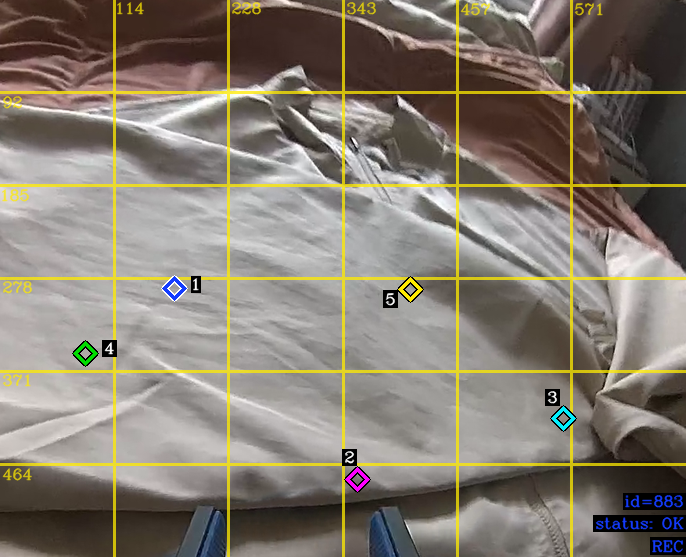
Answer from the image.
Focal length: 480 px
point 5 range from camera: 29.7 cm
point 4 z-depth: 18.0 cm
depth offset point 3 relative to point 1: 3.8 cm
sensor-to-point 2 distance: 18.1 cm
